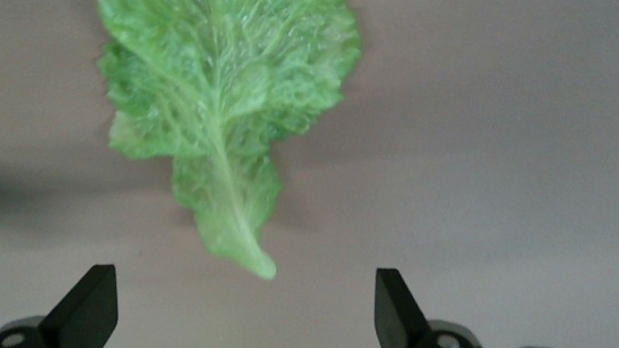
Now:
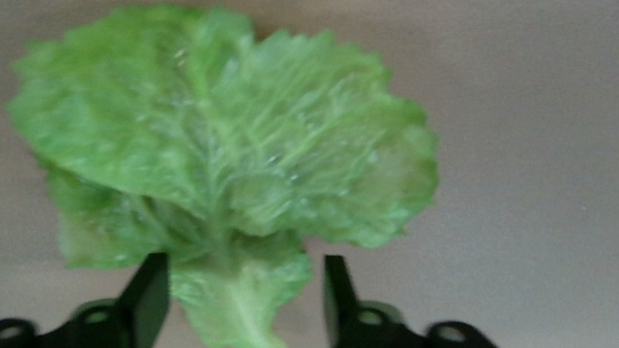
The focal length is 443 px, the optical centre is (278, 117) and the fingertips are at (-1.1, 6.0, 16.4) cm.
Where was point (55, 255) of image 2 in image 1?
[106, 143]
